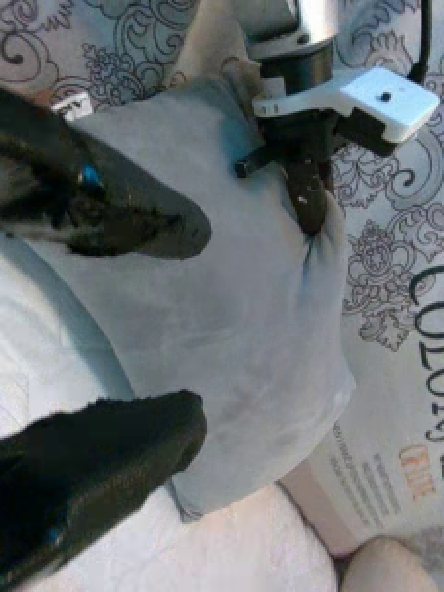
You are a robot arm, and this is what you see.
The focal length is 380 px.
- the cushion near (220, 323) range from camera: 28.0 cm
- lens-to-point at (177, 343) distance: 28.2 cm
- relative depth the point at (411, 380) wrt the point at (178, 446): 39.3 cm
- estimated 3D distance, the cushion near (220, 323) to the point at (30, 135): 22.7 cm
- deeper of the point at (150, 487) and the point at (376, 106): the point at (376, 106)
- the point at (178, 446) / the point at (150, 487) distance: 1.0 cm
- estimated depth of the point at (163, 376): 29.5 cm
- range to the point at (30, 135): 6.0 cm
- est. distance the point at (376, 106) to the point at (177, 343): 20.0 cm
